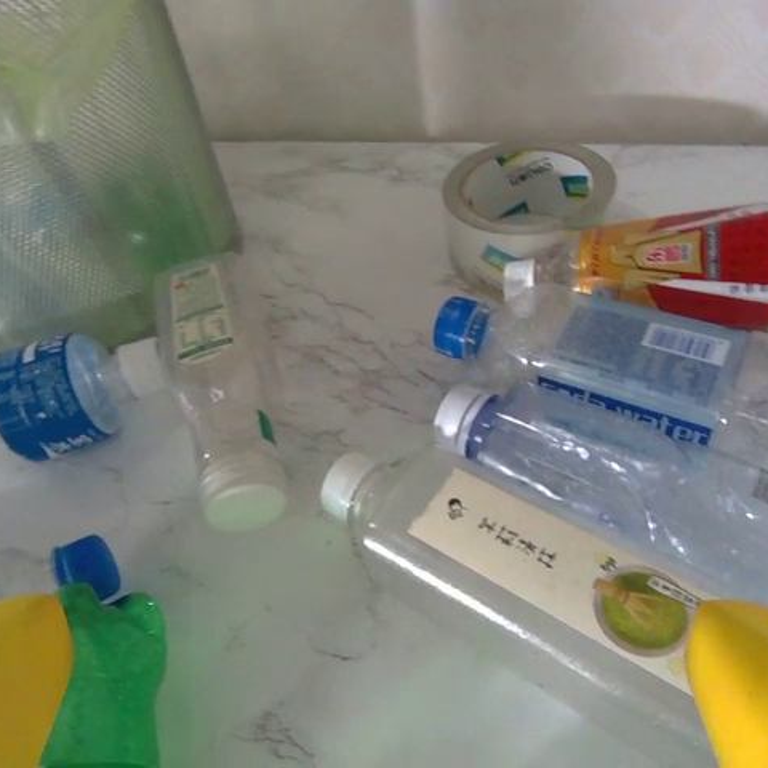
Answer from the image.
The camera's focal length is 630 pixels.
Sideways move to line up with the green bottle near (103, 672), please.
For the fingers to line up with the green bottle near (103, 672), the hand should shift 0.102 m left.
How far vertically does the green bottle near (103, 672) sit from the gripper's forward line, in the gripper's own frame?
The vertical component of the green bottle near (103, 672)'s offset from the gripper axis, in the wrist image, is 0.120 m down.
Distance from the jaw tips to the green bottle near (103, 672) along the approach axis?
For the fingertips to be even with the green bottle near (103, 672), the arm must advance 0.095 m.
